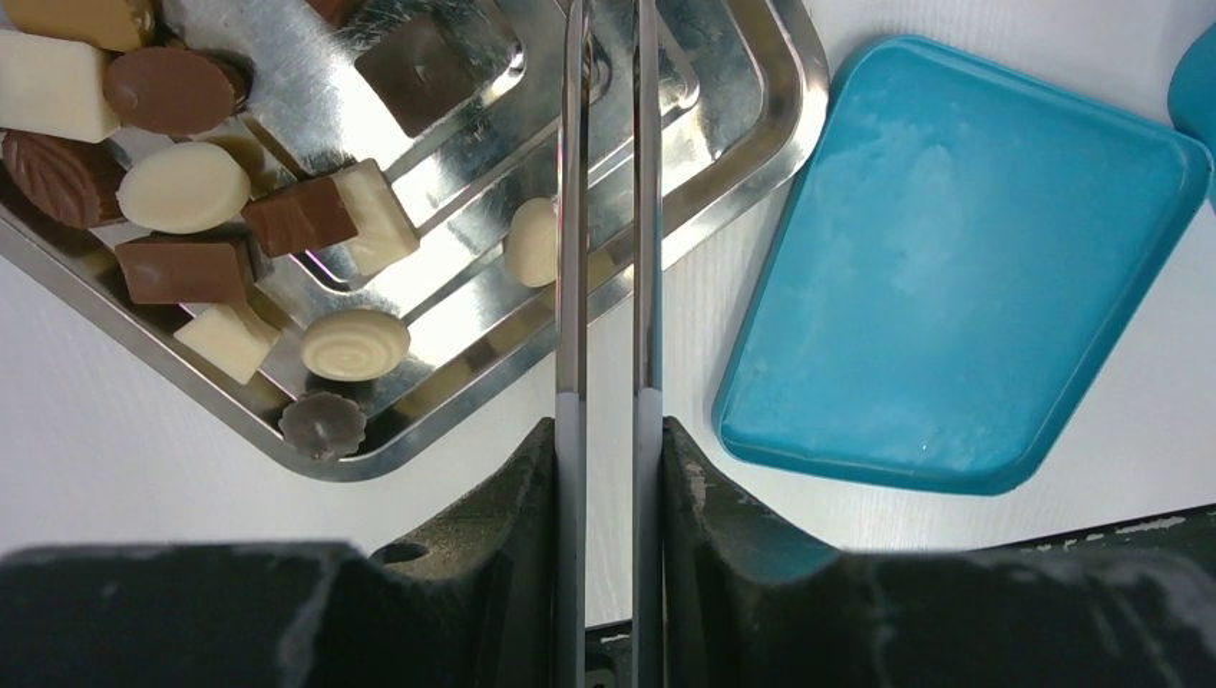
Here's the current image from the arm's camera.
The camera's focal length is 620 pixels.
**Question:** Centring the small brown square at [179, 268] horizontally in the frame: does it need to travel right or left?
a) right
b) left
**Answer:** a)

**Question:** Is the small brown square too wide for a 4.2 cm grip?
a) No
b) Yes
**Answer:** a)

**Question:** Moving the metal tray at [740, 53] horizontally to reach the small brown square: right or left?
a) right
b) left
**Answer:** b)

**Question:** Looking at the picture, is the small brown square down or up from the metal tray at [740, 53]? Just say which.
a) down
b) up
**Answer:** a)

